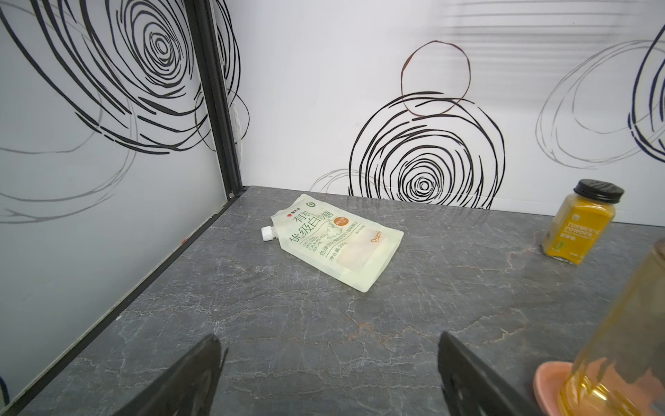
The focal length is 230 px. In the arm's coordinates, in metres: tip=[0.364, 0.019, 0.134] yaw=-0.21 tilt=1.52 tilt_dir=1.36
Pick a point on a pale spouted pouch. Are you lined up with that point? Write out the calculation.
Pale spouted pouch: at (334, 241)
Spot straight below the gripper: below the picture
Error right in the picture ≈ 0.013 m
Error up in the picture ≈ 0.218 m
Picture right, in the arm's axes = (cos(yaw), sin(yaw)) = (cos(-0.21), sin(-0.21)) = (0.978, -0.208)
Picture up, in the arm's axes = (-sin(yaw), cos(yaw)) = (0.208, 0.978)
Move = error right × picture right + error up × picture up = 0.013 × (0.978, -0.208) + 0.218 × (0.208, 0.978) = (0.058, 0.210) m
New position = tip + move = (0.364, 0.019) + (0.058, 0.210) = (0.422, 0.229) m
Length of the move = √(0.058² + 0.210²) = 0.218 m
Lined up (within 0.02 m)? 0.218 ≥ 0.02, so no
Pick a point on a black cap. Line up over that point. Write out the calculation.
Black cap: at (599, 191)
Spot straight below the gripper: below the picture
Error right in the picture ≈ 0.341 m
Error up in the picture ≈ 0.205 m
Picture right, in the arm's axes = (cos(yaw), sin(yaw)) = (cos(-0.21), sin(-0.21)) = (0.978, -0.208)
Picture up, in the arm's axes = (-sin(yaw), cos(yaw)) = (0.208, 0.978)
Move = error right × picture right + error up × picture up = 0.341 × (0.978, -0.208) + 0.205 × (0.208, 0.978) = (0.376, 0.130) m
New position = tip + move = (0.364, 0.019) + (0.376, 0.130) = (0.740, 0.149) m
Length of the move = √(0.376² + 0.130²) = 0.398 m
Lined up before moving (within 0.02 m)? 0.398 ≥ 0.02, so no
